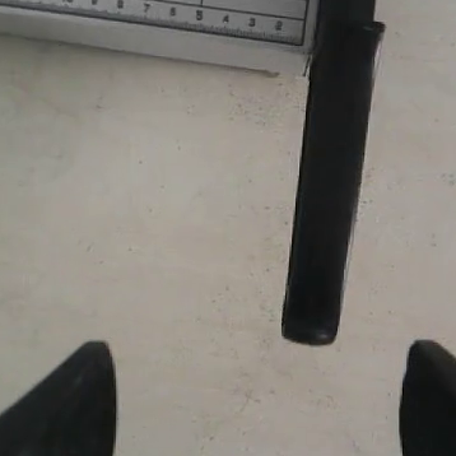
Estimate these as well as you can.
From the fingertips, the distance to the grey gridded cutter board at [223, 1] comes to 162 mm.
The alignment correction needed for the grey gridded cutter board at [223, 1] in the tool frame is 13 mm left and 65 mm up.
